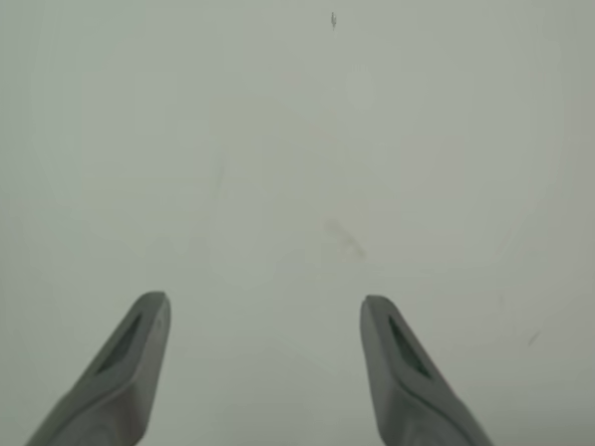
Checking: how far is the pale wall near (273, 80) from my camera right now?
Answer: Roughly 367 millimeters.
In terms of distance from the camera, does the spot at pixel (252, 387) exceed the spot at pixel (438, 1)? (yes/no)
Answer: yes
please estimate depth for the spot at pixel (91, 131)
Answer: Depth: 379 millimeters.
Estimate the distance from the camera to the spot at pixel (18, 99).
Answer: Maybe 375 millimeters.
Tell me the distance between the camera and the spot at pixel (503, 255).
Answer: About 392 millimeters from the camera.
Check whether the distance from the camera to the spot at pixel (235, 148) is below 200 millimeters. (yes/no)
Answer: no
